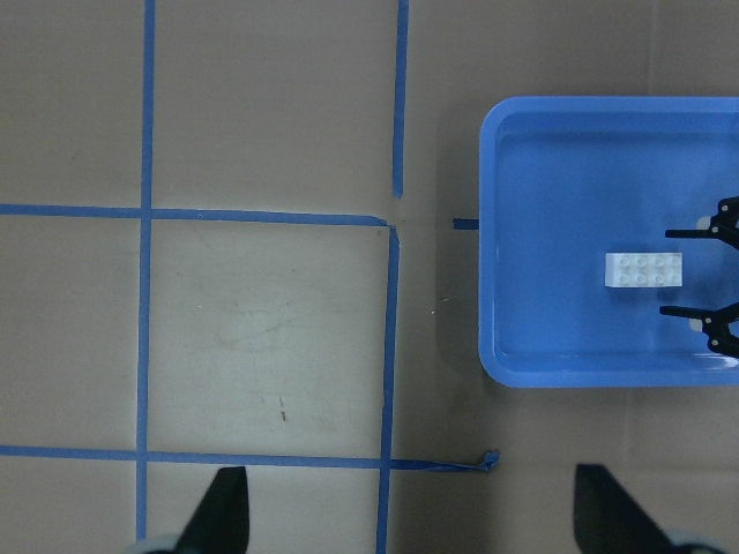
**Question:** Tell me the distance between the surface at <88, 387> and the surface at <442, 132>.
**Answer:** They're about 42.7 centimetres apart.

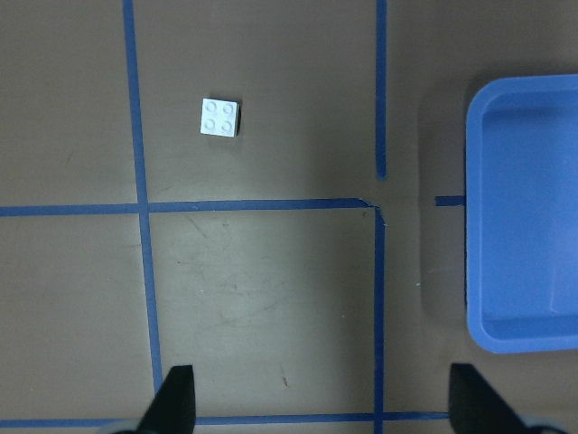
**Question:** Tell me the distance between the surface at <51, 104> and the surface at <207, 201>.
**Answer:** They're about 17.9 centimetres apart.

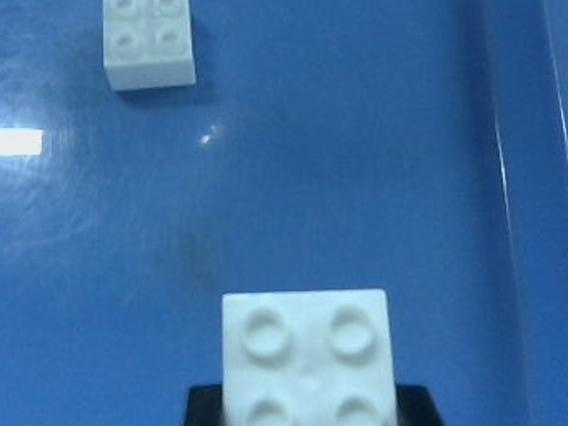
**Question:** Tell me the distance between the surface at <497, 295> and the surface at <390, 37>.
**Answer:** They're about 10.6 centimetres apart.

